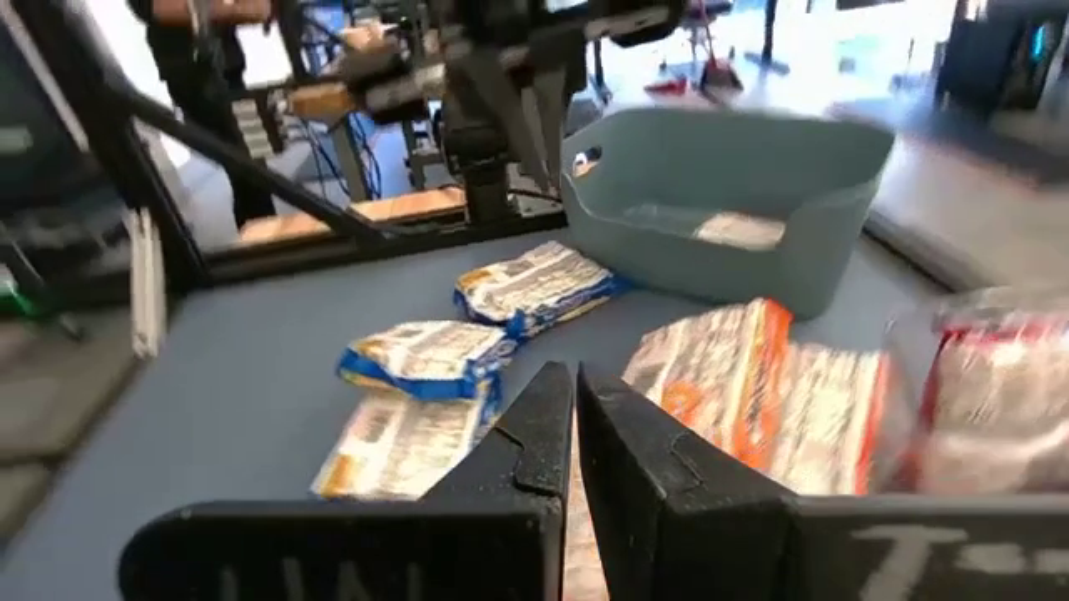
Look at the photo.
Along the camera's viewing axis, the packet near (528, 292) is 0.480 m out.
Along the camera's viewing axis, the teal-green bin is 0.591 m out.
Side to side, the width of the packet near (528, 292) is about 0.131 m.
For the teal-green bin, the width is 0.244 m.
